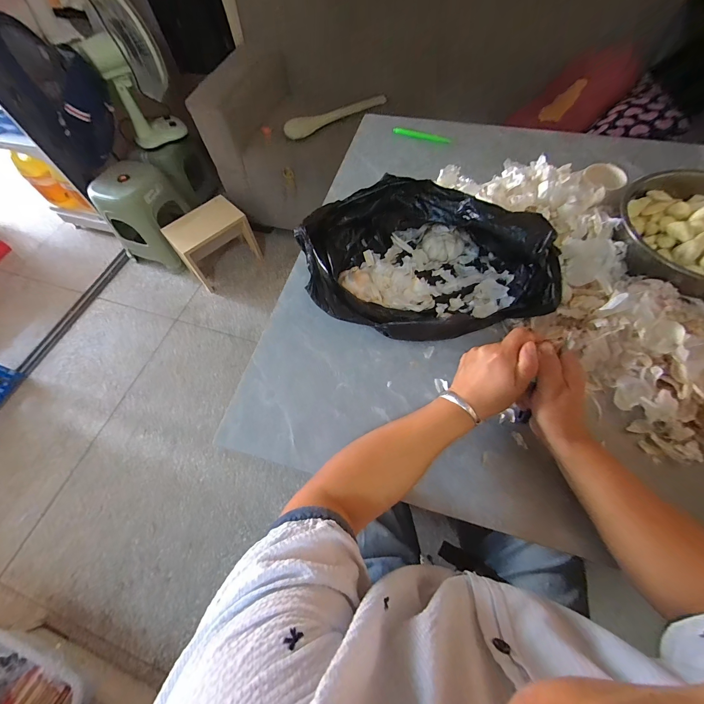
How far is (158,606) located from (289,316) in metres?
1.028

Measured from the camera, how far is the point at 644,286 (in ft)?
1.396

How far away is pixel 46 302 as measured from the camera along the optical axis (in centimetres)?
148.7

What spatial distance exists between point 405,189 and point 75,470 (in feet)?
4.580

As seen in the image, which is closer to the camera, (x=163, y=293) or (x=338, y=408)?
(x=338, y=408)

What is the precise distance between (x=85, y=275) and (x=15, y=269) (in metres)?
0.371

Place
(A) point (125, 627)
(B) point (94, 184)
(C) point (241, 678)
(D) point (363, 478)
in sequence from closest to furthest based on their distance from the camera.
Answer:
(C) point (241, 678)
(D) point (363, 478)
(A) point (125, 627)
(B) point (94, 184)

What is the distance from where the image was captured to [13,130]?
138.2 cm

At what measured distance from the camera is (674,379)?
1.354 ft

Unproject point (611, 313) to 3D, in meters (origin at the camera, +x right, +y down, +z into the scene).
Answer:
(0.347, -0.052, 0.423)

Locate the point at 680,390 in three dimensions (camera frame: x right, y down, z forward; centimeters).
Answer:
(41.3, 4.9, 39.7)

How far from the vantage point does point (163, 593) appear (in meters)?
0.947

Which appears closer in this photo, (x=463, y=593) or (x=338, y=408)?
(x=463, y=593)

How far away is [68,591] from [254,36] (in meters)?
2.204

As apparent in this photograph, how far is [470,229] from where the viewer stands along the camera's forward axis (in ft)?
1.667

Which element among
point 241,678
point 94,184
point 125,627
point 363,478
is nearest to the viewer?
point 241,678

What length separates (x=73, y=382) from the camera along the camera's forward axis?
1264 millimetres

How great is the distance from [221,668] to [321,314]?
0.412 meters

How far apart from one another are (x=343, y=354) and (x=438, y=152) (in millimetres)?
524

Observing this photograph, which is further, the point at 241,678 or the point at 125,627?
the point at 125,627

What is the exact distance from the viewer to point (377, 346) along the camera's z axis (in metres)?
0.479

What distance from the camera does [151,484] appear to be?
3.551 ft

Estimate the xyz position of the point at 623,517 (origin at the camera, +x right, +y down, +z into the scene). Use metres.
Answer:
(0.270, 0.165, 0.314)
